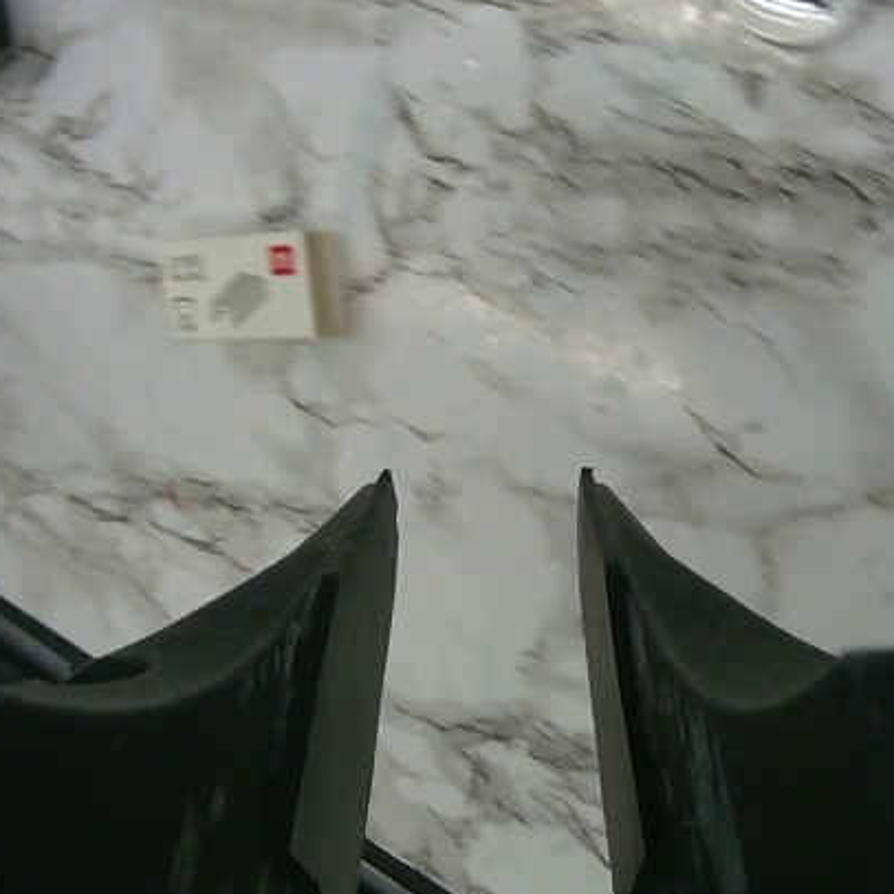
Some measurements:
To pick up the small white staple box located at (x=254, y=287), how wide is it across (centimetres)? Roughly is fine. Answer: roughly 3 centimetres
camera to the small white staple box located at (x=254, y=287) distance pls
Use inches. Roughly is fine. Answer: roughly 10 inches
